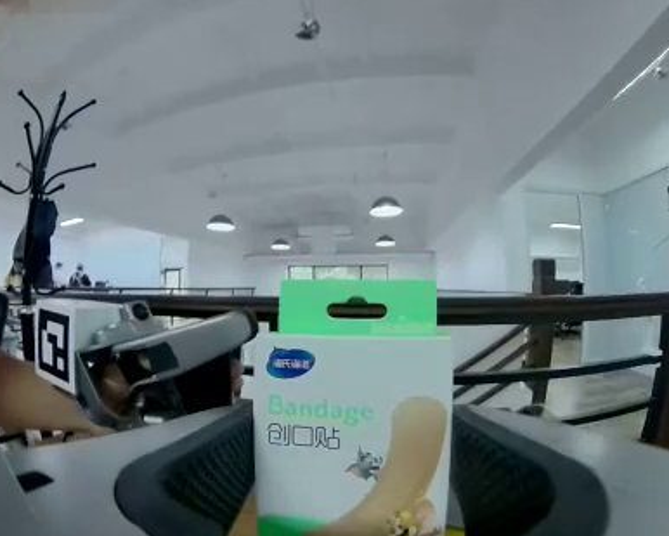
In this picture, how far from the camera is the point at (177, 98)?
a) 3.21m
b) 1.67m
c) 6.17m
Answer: a)
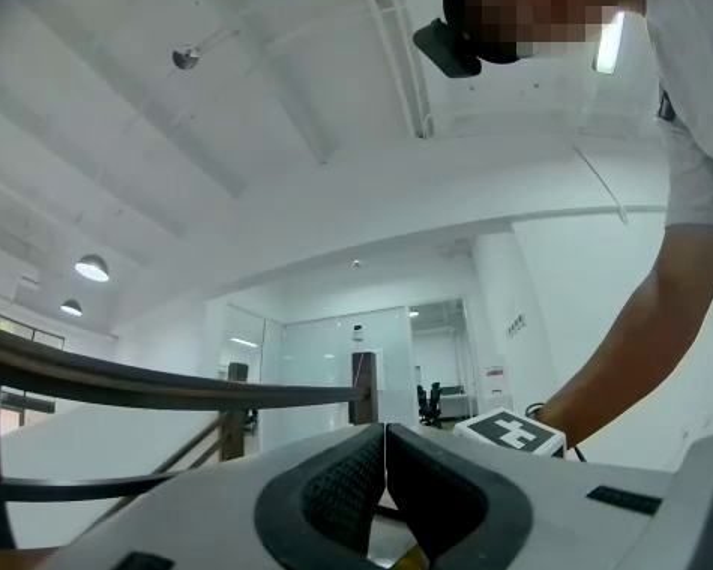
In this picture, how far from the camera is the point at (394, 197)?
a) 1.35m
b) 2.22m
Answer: b)
